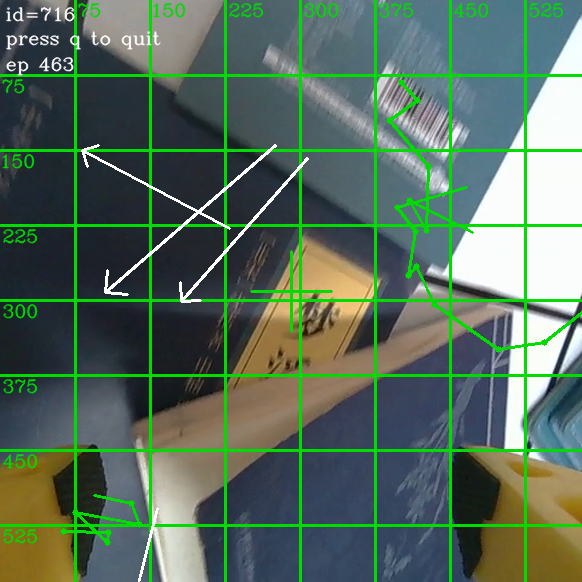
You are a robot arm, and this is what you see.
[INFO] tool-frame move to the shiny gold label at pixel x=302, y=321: 8 mm right, 5 mm up, 48 mm forward
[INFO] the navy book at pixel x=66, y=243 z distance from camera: 109 mm
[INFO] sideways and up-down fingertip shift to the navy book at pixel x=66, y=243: 48 mm left, 34 mm up
